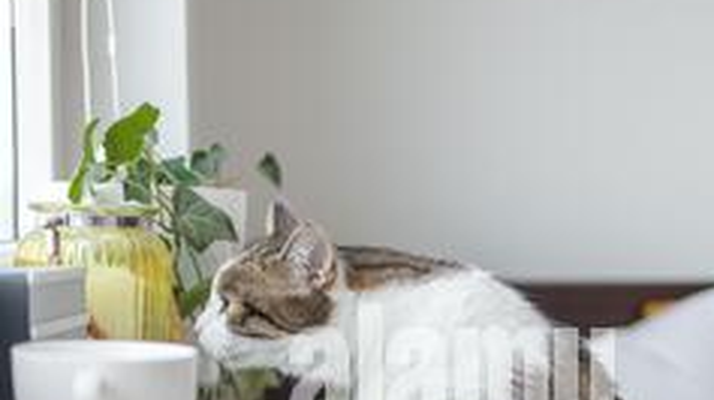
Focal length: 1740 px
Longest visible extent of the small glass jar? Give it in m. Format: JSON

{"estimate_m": 0.18}

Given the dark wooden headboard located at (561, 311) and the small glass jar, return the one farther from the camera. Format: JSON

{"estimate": "dark wooden headboard"}

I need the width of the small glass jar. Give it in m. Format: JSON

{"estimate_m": 0.12}

